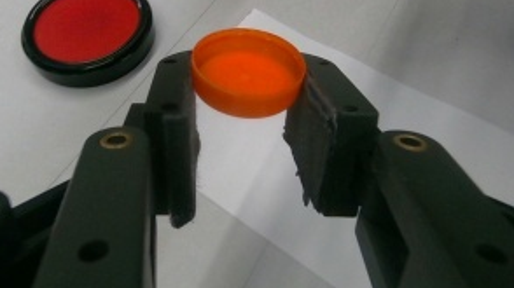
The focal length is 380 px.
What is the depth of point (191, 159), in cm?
7.9
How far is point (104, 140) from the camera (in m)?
0.075
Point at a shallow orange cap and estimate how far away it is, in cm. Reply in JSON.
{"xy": [249, 72], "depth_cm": 8.6}
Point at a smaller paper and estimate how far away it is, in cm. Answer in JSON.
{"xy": [460, 142], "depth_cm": 17.2}
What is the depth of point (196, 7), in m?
0.222
